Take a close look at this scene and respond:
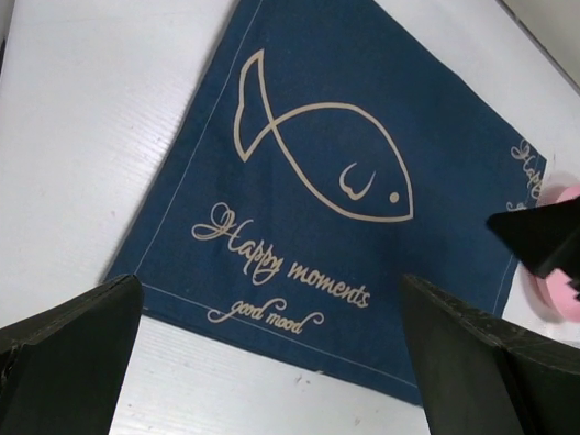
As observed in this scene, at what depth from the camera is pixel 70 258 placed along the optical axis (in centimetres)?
30.4

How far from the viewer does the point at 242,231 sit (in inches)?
14.49

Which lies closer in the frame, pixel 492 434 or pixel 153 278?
pixel 492 434

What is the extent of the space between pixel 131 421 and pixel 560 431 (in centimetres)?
33.0

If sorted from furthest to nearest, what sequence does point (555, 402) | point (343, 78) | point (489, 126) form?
point (489, 126)
point (343, 78)
point (555, 402)

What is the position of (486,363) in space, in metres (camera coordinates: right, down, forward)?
(0.040, 0.029, 0.085)

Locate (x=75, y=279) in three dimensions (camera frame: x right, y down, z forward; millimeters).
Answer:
(-155, 45, 304)

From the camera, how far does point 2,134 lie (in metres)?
0.285

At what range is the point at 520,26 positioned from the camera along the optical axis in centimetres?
58.3

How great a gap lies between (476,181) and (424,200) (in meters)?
0.092

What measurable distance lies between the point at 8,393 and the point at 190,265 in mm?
270

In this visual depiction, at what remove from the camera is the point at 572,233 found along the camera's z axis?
322 mm

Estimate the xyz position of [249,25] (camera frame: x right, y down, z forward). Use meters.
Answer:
(-0.035, -0.165, 0.377)

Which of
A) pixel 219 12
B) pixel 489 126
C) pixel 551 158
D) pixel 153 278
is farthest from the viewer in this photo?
pixel 551 158

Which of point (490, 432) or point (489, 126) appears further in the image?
point (489, 126)

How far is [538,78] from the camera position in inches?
23.65

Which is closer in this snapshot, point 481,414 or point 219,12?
point 481,414

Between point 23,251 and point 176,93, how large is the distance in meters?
0.162

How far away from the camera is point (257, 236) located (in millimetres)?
376

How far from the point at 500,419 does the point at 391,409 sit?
1.359 ft

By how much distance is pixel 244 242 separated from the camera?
1.211 feet

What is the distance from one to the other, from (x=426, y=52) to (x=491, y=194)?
19.3cm

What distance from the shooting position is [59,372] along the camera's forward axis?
95mm
